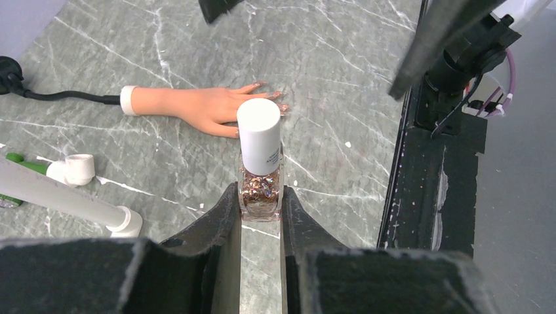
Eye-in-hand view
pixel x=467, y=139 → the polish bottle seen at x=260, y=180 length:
46 cm
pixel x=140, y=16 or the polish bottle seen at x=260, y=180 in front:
The polish bottle seen at x=260, y=180
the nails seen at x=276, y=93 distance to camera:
48 cm
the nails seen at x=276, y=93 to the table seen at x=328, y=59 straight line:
13 cm
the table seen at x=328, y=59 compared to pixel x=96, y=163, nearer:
Pixel x=96, y=163
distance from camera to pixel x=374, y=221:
41 cm
